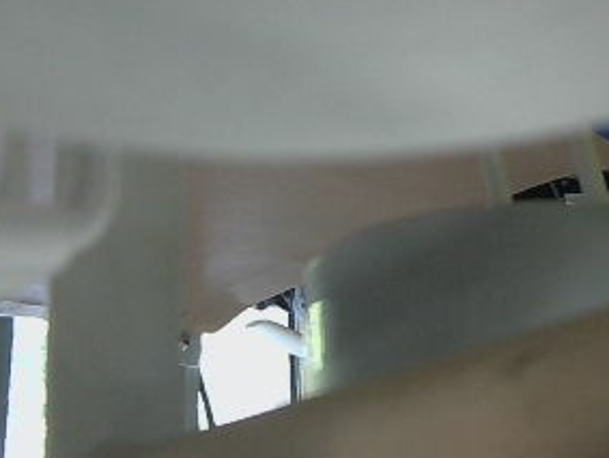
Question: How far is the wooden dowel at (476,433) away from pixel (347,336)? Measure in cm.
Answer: approx 3.6 cm

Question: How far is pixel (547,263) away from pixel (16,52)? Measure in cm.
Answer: approx 6.1 cm

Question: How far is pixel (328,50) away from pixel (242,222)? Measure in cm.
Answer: approx 44.3 cm

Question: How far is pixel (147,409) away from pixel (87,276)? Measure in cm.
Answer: approx 2.1 cm

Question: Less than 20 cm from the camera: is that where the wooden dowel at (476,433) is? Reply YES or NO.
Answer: YES

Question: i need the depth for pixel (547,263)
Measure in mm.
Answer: I'd estimate 106 mm.

